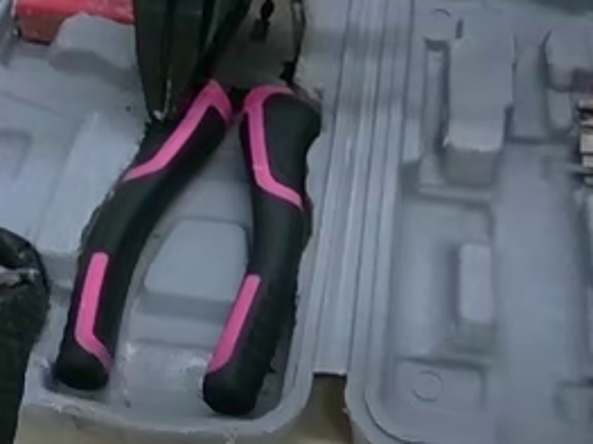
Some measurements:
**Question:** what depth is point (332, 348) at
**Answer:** Approximately 20.8 centimetres

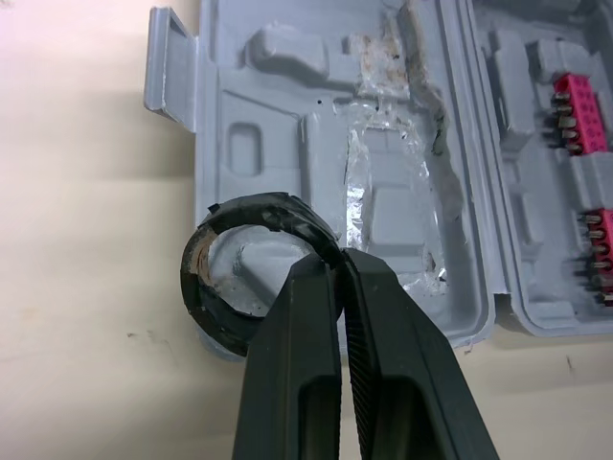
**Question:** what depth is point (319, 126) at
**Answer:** Approximately 16.0 centimetres

